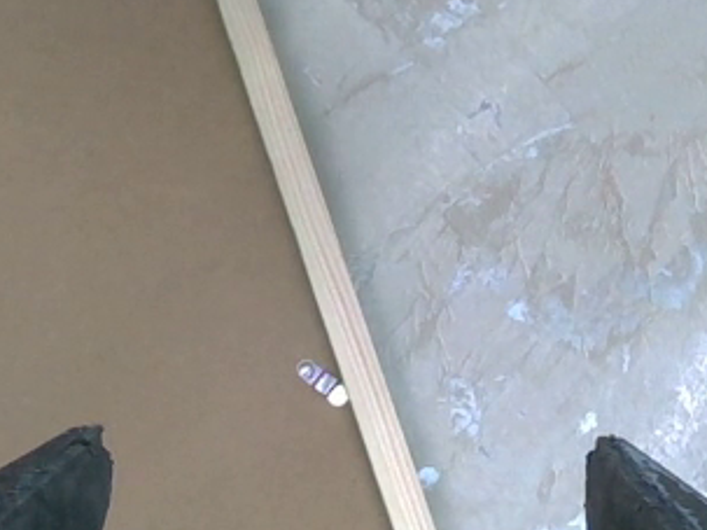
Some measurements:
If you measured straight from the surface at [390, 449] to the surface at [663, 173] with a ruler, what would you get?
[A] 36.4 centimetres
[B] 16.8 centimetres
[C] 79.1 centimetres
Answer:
B
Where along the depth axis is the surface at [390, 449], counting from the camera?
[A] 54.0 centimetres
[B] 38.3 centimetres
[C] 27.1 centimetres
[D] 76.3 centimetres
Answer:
B
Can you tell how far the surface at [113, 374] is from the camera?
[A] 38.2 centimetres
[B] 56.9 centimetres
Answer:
A
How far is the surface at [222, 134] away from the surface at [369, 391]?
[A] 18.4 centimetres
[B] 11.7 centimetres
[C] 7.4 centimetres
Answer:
B
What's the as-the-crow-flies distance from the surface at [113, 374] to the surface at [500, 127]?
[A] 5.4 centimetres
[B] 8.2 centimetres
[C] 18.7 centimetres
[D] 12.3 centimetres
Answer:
C
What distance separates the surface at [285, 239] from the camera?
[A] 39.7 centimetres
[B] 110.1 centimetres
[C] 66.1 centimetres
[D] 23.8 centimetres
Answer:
A
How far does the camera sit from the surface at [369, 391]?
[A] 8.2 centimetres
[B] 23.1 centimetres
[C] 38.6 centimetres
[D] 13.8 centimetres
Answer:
C
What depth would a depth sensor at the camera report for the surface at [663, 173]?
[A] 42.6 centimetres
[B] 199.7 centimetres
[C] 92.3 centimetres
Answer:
A
